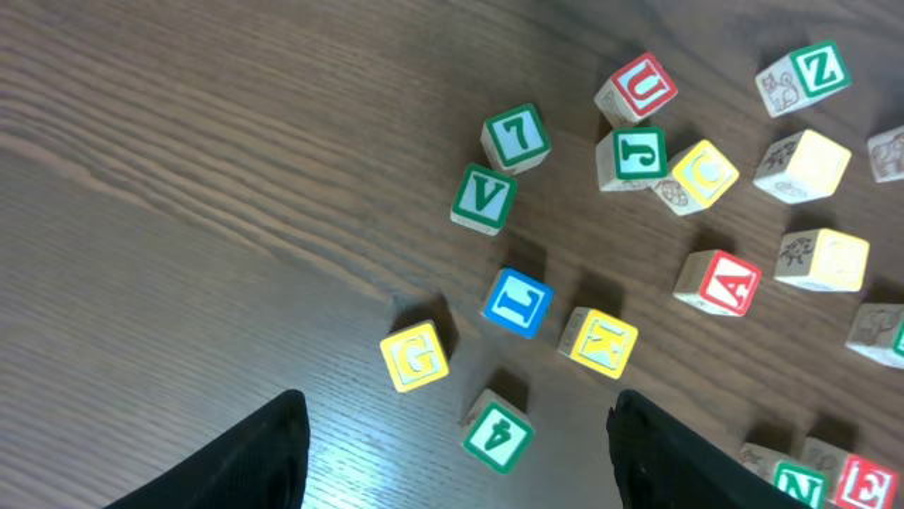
sensor-to-yellow block at (413,348) distance (inches) = 9.8
the cube at (598,340) horizontal side vs hand = right
forward reach from fingertips to the cube at (598,340) (inches) = 5.3
left or right from the fingertips to the yellow block at (413,348) = left
